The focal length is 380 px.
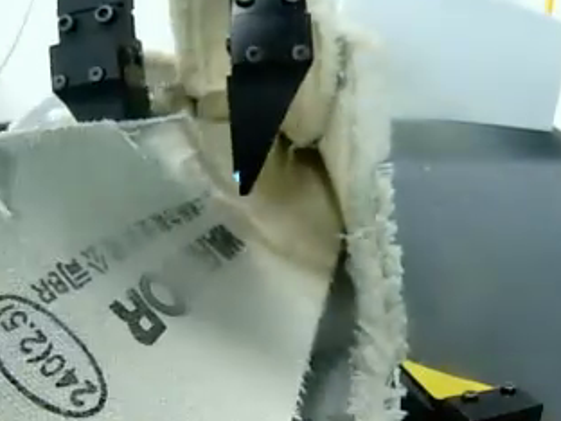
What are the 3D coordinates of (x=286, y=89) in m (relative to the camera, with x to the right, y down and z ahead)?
(0.002, -0.031, 0.093)

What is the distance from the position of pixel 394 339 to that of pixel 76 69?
0.356ft

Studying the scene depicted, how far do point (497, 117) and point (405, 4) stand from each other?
167mm

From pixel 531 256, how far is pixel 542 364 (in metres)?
0.077

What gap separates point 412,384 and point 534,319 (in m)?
0.094

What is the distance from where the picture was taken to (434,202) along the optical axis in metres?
0.223

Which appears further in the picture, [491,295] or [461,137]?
[461,137]

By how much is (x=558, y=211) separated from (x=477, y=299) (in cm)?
13.5

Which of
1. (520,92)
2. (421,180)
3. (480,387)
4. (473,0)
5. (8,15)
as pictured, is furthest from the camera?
(8,15)

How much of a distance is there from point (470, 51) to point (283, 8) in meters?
0.315

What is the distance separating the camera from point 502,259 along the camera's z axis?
6.94 inches

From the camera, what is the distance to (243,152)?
100 mm

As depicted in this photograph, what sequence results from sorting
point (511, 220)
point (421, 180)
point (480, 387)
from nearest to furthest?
point (480, 387) → point (511, 220) → point (421, 180)

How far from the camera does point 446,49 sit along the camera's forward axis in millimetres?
317

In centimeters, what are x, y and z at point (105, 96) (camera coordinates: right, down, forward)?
(-5.1, -3.4, 10.0)

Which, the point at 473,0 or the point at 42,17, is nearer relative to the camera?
the point at 473,0

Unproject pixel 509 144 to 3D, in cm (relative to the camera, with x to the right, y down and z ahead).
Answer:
(22.3, -6.7, 32.1)

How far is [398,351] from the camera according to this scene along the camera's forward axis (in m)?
0.080

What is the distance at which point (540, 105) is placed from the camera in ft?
1.185

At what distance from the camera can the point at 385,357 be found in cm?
7.9

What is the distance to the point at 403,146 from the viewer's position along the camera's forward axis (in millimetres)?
298

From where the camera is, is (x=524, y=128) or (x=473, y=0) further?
(x=524, y=128)

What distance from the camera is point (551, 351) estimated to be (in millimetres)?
124
